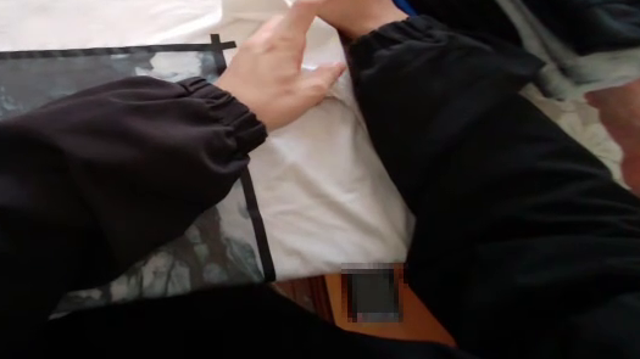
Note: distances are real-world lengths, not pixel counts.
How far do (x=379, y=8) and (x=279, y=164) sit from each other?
205 mm

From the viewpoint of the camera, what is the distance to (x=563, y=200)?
348 mm

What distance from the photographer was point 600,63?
378mm

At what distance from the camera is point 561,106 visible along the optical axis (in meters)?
0.486

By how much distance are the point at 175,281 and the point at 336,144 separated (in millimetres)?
193

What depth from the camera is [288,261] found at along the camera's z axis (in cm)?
33.1

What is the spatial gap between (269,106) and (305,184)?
0.109 meters

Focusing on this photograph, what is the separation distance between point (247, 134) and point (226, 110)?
0.025 meters

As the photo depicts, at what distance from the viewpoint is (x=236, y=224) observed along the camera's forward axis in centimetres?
31.4

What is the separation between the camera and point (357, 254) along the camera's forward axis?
14.08 inches

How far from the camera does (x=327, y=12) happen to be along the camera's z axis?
332mm

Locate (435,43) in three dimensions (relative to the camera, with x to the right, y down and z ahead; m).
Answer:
(0.087, -0.138, 0.323)

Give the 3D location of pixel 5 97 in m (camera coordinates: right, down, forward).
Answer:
(-0.231, -0.073, 0.225)

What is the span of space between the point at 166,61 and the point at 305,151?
0.511ft

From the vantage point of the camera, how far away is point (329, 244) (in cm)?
34.8

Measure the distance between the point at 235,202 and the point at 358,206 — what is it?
3.97 inches

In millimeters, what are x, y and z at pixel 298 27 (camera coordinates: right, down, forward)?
(-8, -141, 263)

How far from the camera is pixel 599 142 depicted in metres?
0.509
